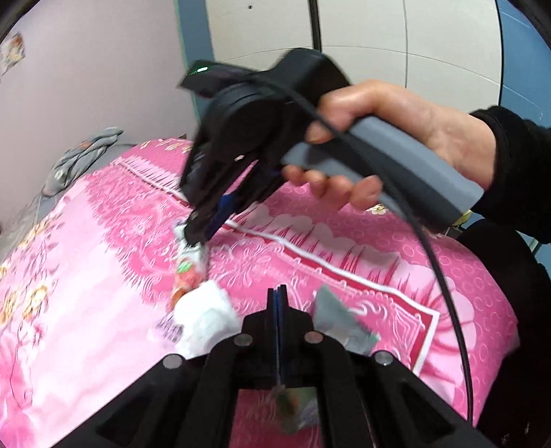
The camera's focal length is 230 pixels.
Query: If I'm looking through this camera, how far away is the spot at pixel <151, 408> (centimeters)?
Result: 4.1 cm.
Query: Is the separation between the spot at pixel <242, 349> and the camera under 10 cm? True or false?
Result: True.
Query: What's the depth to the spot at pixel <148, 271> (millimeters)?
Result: 228 mm.
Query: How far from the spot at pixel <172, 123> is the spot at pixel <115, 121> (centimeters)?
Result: 47.5 cm.
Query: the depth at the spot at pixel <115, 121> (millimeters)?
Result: 1162 mm.
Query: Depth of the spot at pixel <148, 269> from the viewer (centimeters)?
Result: 23.1 cm.
